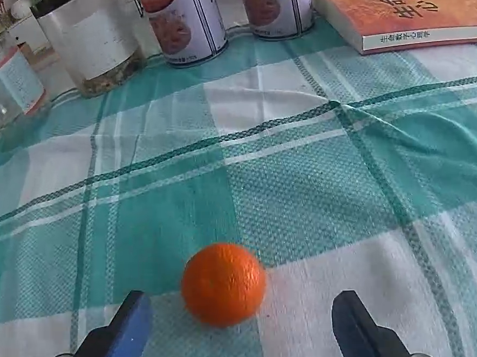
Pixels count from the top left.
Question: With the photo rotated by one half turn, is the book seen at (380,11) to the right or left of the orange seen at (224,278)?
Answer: Left.

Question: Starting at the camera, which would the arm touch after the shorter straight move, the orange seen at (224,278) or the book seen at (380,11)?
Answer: The orange.

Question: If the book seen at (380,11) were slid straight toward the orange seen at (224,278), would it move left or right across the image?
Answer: Left.

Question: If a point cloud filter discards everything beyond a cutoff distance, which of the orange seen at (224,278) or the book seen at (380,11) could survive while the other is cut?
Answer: The orange.

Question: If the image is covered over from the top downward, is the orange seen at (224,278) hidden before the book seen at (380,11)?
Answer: No.

